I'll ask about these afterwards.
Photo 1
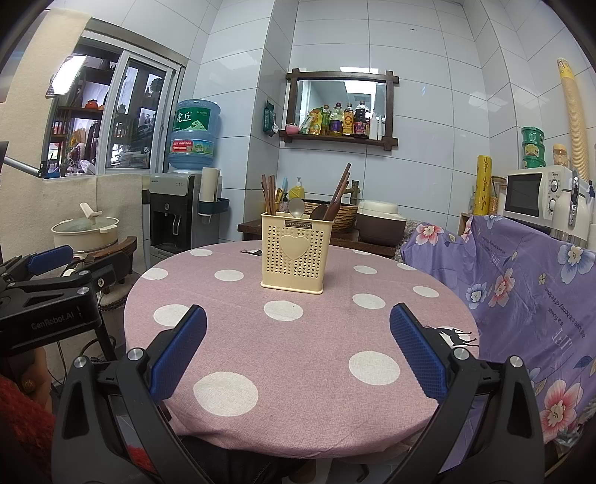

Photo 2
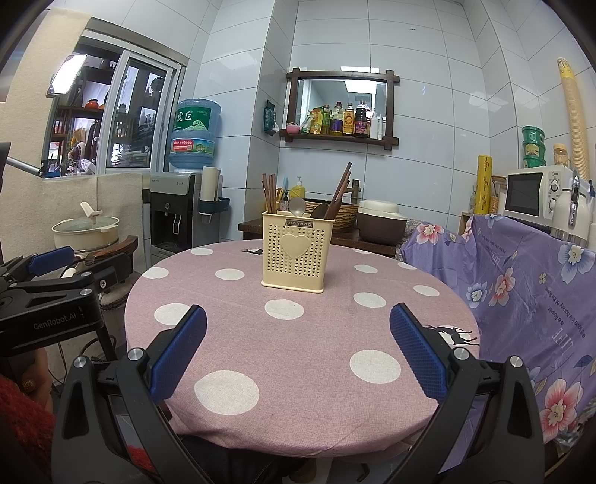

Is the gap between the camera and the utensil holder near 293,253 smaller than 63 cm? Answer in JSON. {"value": true}
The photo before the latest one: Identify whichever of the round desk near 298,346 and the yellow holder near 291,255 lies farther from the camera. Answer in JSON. {"value": "yellow holder"}
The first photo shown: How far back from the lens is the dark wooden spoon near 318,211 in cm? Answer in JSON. {"value_cm": 49.2}
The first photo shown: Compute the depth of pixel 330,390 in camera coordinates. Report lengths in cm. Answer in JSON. {"value_cm": 22.1}
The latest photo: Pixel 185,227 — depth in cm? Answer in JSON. {"value_cm": 105.2}
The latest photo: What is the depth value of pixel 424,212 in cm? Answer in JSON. {"value_cm": 131.3}
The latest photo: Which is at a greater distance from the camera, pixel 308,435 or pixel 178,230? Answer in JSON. {"value": "pixel 178,230"}
